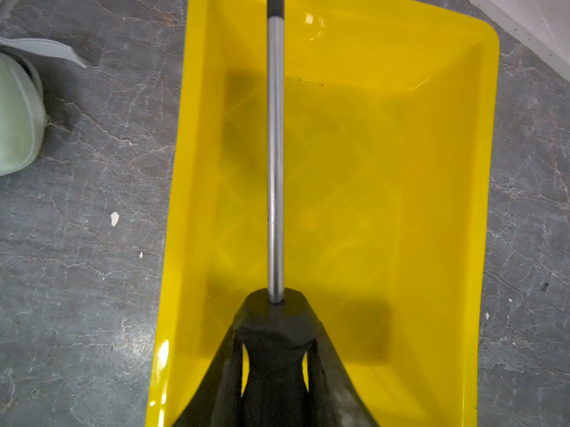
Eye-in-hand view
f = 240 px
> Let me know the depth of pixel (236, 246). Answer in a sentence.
From the lens, pixel (236, 246) is about 19.2 cm away.
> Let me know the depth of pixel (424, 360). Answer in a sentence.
From the lens, pixel (424, 360) is about 16.7 cm away.
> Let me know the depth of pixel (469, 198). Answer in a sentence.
From the lens, pixel (469, 198) is about 14.0 cm away.
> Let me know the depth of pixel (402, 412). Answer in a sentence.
From the lens, pixel (402, 412) is about 15.9 cm away.
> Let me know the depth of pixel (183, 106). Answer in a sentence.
From the lens, pixel (183, 106) is about 11.9 cm away.
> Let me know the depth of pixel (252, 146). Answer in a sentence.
From the lens, pixel (252, 146) is about 19.2 cm away.
